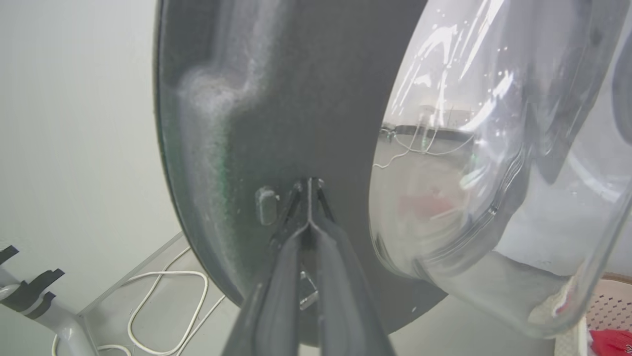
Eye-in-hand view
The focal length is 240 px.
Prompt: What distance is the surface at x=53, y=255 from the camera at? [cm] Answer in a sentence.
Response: The depth is 61.0 centimeters.

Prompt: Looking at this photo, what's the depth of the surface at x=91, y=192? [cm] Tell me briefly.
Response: 65.4 centimeters, roughly.

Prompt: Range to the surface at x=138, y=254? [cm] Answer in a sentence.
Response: I'd say 77.5 centimeters.

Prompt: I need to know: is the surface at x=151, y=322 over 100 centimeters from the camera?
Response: no

